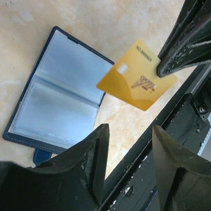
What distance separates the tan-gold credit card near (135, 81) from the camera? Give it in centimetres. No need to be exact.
18 cm.
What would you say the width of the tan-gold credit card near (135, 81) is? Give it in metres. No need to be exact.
0.05 m.
